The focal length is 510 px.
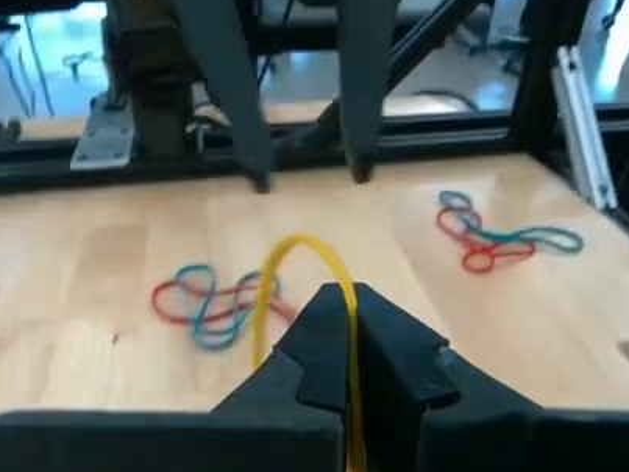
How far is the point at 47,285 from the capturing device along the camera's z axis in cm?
33.7

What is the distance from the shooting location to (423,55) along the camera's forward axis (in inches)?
17.52

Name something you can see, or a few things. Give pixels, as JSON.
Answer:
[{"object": "yellow rubber band", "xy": [298, 261]}]

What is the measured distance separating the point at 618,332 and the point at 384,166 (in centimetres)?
24.6

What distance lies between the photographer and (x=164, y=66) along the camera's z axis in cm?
40.4

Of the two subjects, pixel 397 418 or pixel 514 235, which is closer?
pixel 397 418

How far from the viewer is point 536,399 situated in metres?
0.27

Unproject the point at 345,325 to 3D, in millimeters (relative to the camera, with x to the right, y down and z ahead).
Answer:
(5, 15, 84)

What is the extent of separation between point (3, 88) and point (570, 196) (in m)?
3.43

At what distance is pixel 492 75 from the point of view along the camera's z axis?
309.1 cm

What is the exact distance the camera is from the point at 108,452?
0.03 m

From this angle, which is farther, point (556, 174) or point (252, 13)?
point (252, 13)

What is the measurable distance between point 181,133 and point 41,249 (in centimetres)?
15.6

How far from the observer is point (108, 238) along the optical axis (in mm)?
383

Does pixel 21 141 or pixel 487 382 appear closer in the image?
pixel 487 382

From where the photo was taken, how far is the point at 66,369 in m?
0.28

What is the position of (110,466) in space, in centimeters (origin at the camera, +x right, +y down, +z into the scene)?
(-1.4, 1.6, 3.4)

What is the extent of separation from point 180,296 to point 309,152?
0.669 ft
